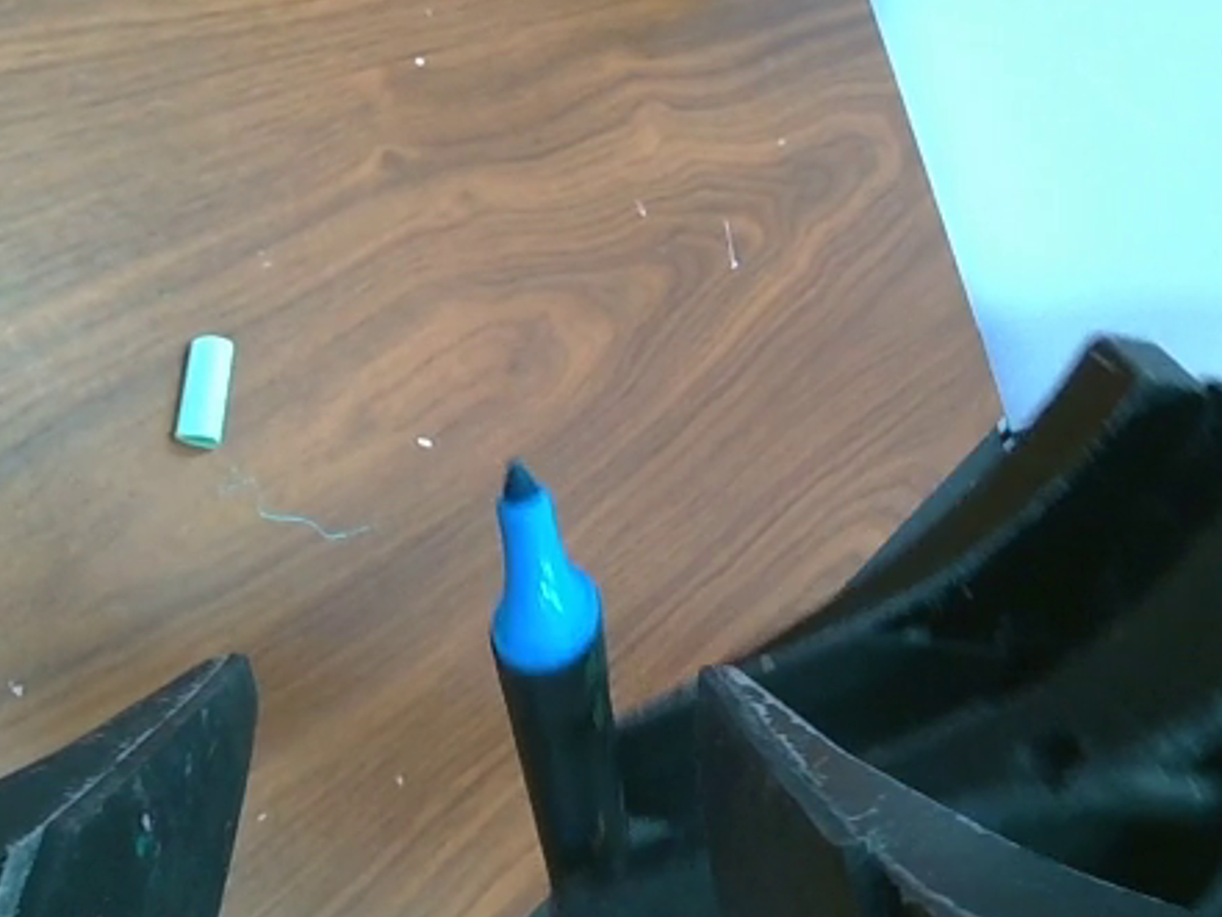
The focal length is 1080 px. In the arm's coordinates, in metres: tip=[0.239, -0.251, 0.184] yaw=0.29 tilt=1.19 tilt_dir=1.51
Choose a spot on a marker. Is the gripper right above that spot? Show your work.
Marker: at (563, 735)
Where the gripper would land: (52, 710)
Error right in the picture ≈ 0.020 m
Error up in the picture ≈ -0.006 m
Picture right, in the arm's axes = (cos(yaw), sin(yaw)) = (cos(0.29), sin(0.29)) = (0.958, 0.286)
Picture up, in the arm's axes = (-sin(yaw), cos(yaw)) = (-0.286, 0.958)
Move = error right × picture right + error up × picture up = 0.020 × (0.958, 0.286) + (-0.006) × (-0.286, 0.958) = (0.021, 0.000) m
Target = tip + move = (0.239, -0.251) + (0.021, 0.000) = (0.260, -0.251) m
Distance to move = √(0.021² + 0.000²) = 0.021 m
Lined up (within 0.02 m)? 0.021 ≥ 0.02, so no
